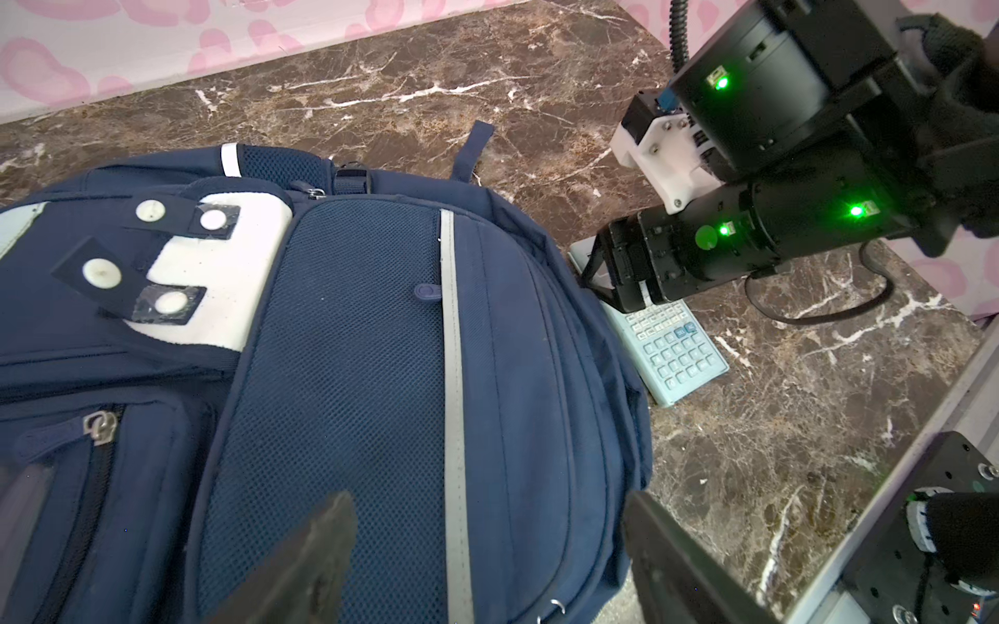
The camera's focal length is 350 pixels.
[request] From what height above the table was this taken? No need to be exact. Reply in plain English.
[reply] The lens's height over the table is 29 cm.
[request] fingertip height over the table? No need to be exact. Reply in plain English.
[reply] The tool tip's height over the table is 19 cm.
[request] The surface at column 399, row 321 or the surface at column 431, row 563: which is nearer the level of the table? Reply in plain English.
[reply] Of the surface at column 399, row 321 and the surface at column 431, row 563, the surface at column 399, row 321 is lower.
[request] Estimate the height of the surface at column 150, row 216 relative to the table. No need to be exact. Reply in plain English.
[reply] Relative to the table, the height of the surface at column 150, row 216 is 10 cm.
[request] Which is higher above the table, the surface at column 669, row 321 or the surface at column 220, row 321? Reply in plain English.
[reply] The one that's higher is the surface at column 220, row 321.
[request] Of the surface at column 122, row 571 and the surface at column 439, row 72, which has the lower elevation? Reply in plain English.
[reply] The one that's lower is the surface at column 439, row 72.
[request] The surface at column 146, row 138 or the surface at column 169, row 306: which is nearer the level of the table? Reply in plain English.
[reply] The one that's lower is the surface at column 146, row 138.
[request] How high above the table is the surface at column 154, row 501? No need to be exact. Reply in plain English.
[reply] The surface at column 154, row 501 is 12 cm above the table.
